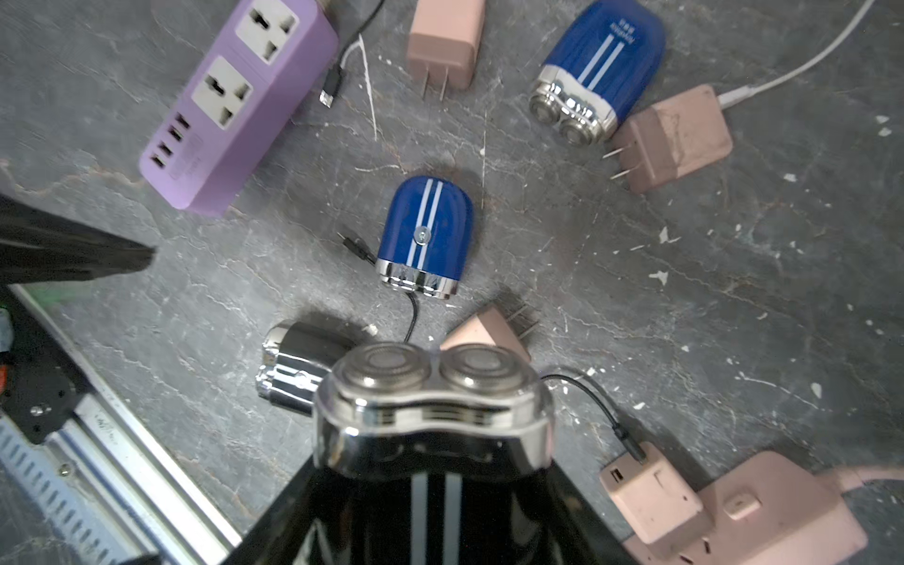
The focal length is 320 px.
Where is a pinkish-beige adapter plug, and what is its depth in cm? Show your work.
Location: (447, 28)
Edge pixels: (409, 41), (478, 52)
Apparent size = √((478 − 409)² + (52 − 41)²) = 70 px
Real size ≈ 4.3 cm
Distance from the camera = focal length × real size ÷ apparent size = 320 × 4.3 ÷ 70 = 19.7 cm
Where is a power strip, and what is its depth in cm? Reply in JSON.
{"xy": [274, 48], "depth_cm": 20.3}
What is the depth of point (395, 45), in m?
0.22
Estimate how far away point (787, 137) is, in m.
0.19
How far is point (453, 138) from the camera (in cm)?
22.0
